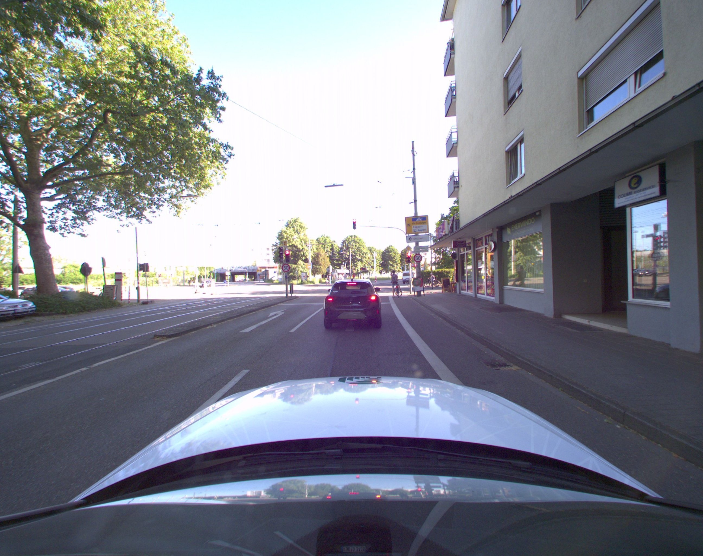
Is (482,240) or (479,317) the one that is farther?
(482,240)

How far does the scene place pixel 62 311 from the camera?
13.4 meters

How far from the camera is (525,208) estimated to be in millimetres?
7968

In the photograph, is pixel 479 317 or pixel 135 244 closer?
pixel 479 317

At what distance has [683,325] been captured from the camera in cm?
415

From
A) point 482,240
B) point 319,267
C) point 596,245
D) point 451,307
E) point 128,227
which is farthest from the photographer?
point 319,267

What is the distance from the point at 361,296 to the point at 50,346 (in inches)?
301

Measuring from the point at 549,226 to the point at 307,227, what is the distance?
187ft

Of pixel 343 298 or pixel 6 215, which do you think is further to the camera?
pixel 6 215

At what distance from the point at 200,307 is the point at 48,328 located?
5618 millimetres

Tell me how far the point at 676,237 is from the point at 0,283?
34.3 m

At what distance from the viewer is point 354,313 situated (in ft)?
23.9

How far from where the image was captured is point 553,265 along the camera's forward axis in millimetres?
7362

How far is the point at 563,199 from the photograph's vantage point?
7.10 meters

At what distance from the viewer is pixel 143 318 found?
10.5 m

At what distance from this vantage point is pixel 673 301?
428cm

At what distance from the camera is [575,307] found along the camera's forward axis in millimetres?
7320

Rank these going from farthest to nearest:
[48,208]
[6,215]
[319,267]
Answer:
[319,267], [48,208], [6,215]

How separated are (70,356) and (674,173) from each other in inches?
448

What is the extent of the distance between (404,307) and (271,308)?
648cm

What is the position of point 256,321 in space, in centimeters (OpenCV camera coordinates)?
(-347, 155, 914)

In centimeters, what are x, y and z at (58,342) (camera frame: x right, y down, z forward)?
(-741, 163, 654)

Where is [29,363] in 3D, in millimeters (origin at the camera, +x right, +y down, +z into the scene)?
(-6030, 1580, 4849)
